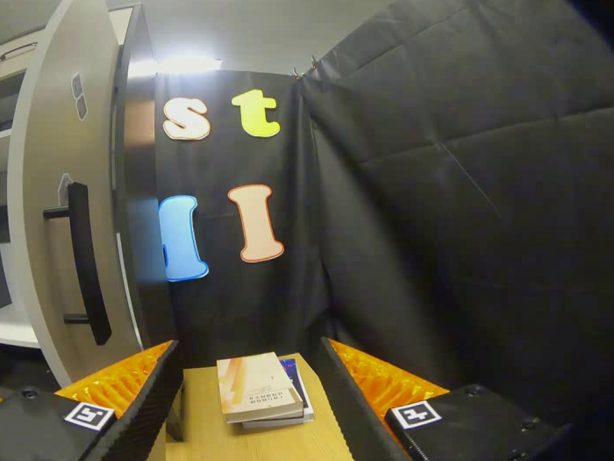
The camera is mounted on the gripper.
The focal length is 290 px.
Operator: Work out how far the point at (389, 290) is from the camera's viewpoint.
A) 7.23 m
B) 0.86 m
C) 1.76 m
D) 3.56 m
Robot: B) 0.86 m
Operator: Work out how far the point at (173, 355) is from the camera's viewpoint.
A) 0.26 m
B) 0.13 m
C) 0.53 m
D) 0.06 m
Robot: B) 0.13 m
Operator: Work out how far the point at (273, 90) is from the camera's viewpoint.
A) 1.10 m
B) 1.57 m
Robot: A) 1.10 m
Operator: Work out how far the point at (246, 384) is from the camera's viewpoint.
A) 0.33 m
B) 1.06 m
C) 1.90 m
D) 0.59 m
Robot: D) 0.59 m
